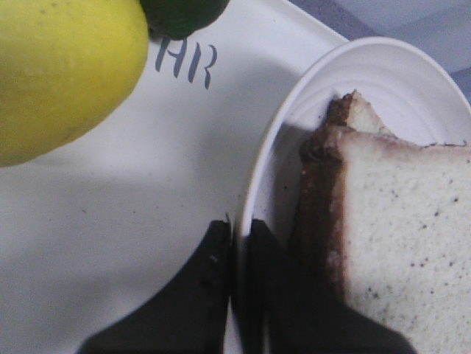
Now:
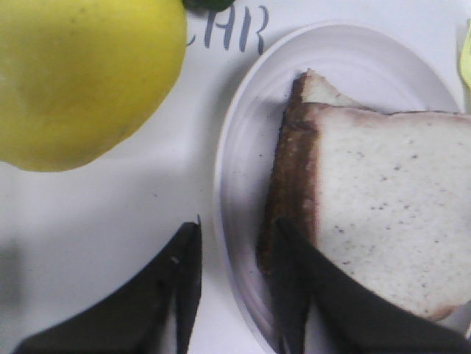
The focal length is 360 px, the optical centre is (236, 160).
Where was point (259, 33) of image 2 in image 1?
[207, 69]
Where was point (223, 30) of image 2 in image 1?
[174, 58]
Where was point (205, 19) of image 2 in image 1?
[159, 44]
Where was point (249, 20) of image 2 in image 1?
[199, 55]
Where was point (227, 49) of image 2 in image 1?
[176, 77]
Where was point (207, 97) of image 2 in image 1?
[151, 118]
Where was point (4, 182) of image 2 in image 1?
out of view
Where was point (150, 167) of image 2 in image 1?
[82, 178]
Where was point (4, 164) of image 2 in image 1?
out of view
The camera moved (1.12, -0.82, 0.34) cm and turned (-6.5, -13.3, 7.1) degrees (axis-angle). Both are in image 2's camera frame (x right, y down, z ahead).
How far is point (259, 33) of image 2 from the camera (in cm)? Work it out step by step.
Same point in image 1: (207, 69)
Lens distortion: small
With the camera's turn undone = (207, 69) rotated by (6.5, 13.3, -7.1) degrees = (277, 23)
Shift in x = 277 - 259 = 18 px
Pixels from centre = 277 - 236 = 41 px
Depth = (focal length * move right - pixels from centre * move ahead) / shift = (360 * 1.12 - 41 * 0.34) / 18 = (403.2 - 13.94) / 18 = 389.26 / 18 = 21.6 cm
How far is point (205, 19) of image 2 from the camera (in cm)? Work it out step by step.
Same point in image 1: (159, 44)
Lens distortion: small
With the camera's turn undone = (159, 44) rotated by (6.5, 13.3, -7.1) degrees = (226, 6)
Shift in x = 226 - 205 = 21 px
Pixels from centre = 226 - 236 = -10 px
Depth = (focal length * move right - pixels from centre * move ahead) / shift = (360 * 1.12 - (-10) * 0.34) / 21 = (403.2 - (-3.4)) / 21 = 406.6 / 21 = 19.4 cm
